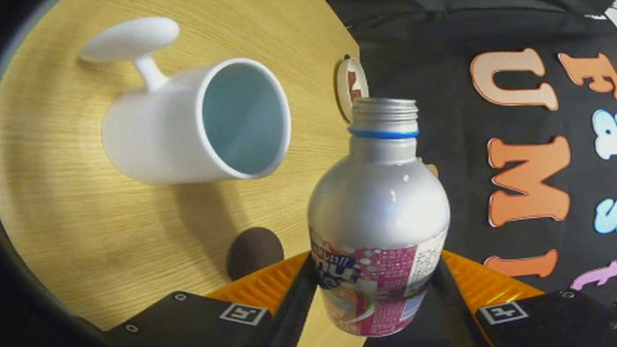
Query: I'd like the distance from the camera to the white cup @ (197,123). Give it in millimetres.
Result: 104 millimetres
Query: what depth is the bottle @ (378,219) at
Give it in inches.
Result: 3.5 inches
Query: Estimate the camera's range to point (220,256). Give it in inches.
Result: 9.2 inches
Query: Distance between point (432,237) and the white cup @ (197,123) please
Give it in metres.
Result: 0.104 metres
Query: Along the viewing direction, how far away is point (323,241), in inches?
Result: 4.0 inches
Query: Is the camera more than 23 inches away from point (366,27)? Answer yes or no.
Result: Yes
